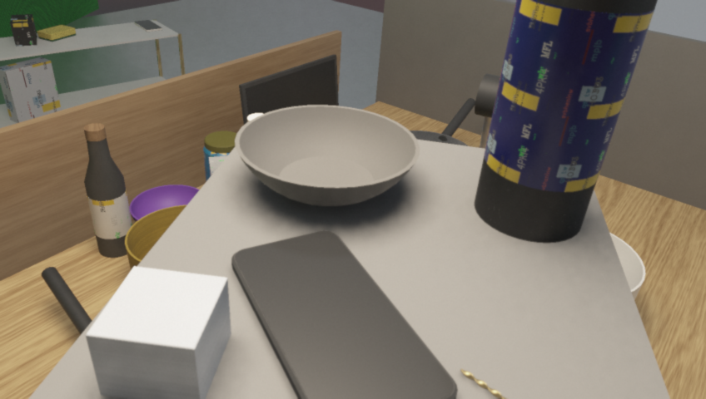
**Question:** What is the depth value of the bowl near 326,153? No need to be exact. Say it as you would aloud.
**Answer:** Eighteen inches

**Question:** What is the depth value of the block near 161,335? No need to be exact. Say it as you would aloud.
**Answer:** Nine inches

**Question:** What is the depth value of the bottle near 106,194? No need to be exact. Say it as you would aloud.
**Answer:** Thirty-six inches

